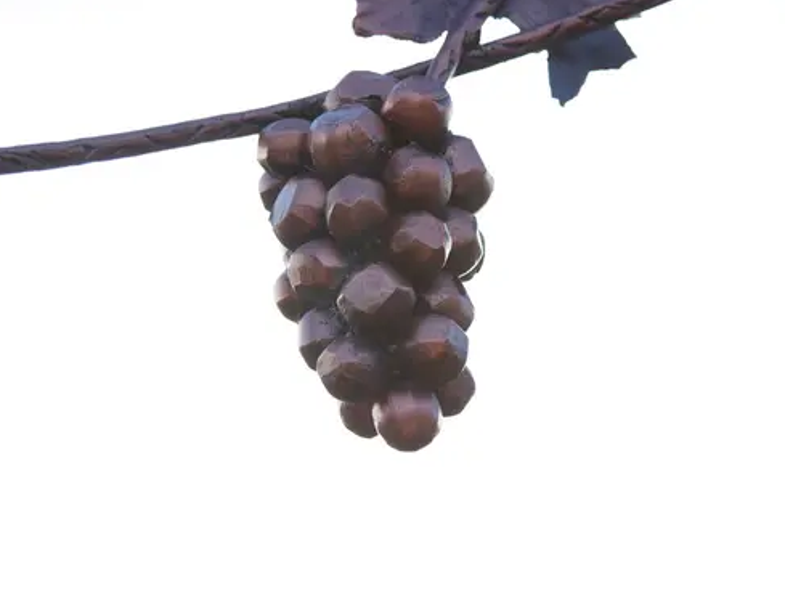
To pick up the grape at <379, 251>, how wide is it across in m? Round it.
0.09
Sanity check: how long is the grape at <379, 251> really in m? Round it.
0.17
